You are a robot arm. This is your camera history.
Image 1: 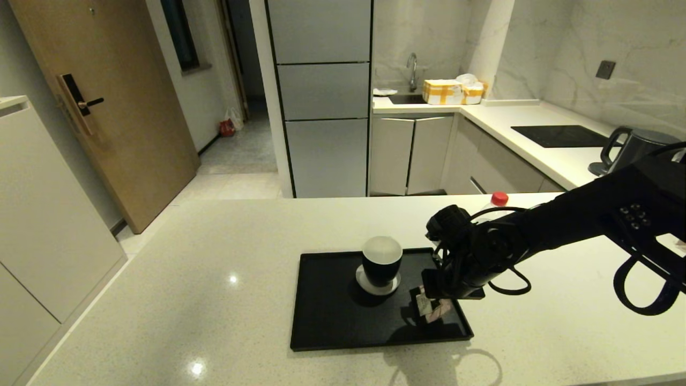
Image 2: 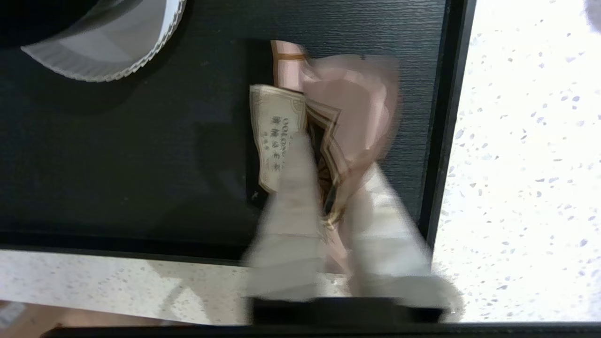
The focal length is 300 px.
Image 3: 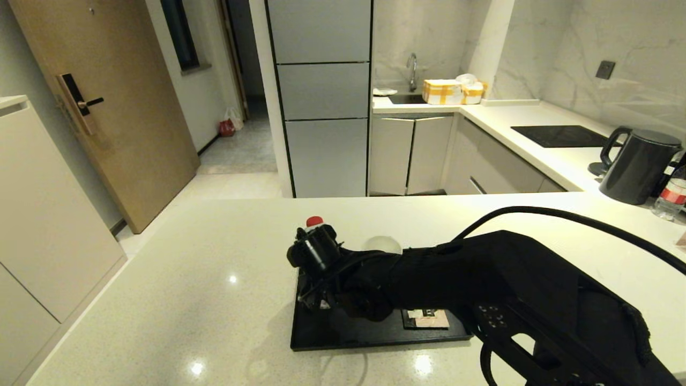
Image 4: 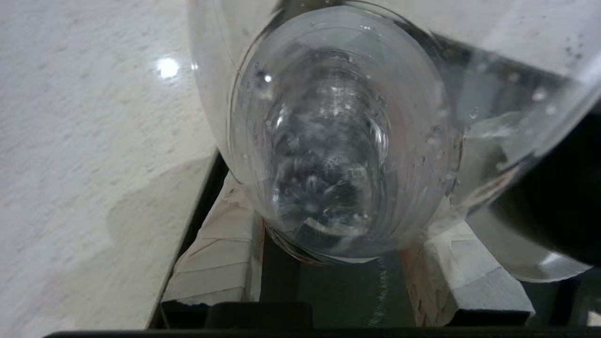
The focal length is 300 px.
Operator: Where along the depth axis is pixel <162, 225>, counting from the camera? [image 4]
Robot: 188 mm
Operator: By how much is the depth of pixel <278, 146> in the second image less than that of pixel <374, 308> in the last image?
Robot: 54 mm
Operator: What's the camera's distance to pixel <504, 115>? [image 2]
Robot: 135 mm
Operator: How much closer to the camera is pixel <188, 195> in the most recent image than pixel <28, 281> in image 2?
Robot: 49 mm
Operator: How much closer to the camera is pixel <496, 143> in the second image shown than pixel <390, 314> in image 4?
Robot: 41 mm
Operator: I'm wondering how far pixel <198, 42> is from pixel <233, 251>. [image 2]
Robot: 118 mm
